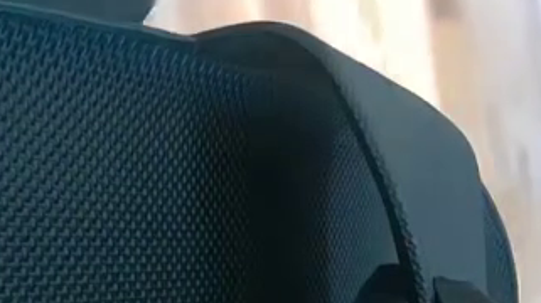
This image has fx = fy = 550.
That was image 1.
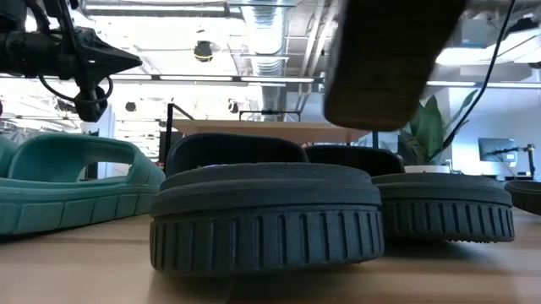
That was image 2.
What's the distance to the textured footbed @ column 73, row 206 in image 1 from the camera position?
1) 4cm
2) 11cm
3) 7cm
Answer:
2) 11cm
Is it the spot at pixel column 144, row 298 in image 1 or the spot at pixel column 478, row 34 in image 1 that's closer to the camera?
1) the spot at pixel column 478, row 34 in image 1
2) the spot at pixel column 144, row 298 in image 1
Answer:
2) the spot at pixel column 144, row 298 in image 1
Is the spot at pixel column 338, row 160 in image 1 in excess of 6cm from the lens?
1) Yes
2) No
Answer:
1) Yes
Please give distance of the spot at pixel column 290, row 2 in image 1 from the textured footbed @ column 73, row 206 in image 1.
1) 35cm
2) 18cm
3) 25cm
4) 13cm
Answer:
3) 25cm
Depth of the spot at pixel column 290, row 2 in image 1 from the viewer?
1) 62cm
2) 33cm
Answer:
2) 33cm
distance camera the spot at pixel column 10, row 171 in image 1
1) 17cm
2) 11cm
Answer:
2) 11cm
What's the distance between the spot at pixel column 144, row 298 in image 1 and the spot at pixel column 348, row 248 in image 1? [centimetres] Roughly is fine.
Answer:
5cm.
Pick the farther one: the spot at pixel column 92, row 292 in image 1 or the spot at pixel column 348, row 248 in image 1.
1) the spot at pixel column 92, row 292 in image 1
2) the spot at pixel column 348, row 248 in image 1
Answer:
2) the spot at pixel column 348, row 248 in image 1
